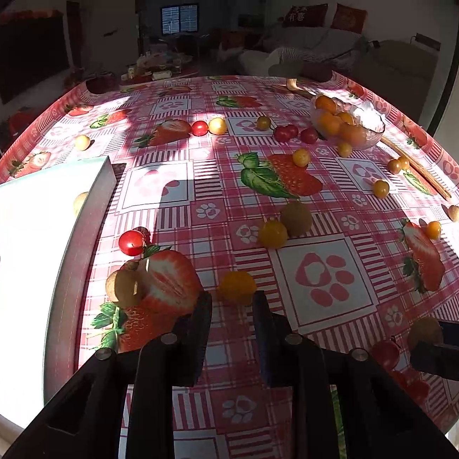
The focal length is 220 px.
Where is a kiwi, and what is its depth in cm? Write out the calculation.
Location: (296, 217)
Opposite edges: (287, 203), (305, 233)
Span in the image = √((305 − 287)² + (233 − 203)²) = 35 px
True span ≈ 2.6 cm
Distance = focal length × true span ÷ span in the image = 220 × 2.6 ÷ 35 = 16.3 cm
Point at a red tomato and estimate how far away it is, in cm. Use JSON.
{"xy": [131, 243], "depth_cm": 14.3}
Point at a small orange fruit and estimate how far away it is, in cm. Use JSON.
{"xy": [380, 187], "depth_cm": 19.5}
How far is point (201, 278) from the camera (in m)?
0.145
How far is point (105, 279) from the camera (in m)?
0.140
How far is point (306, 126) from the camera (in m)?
0.300
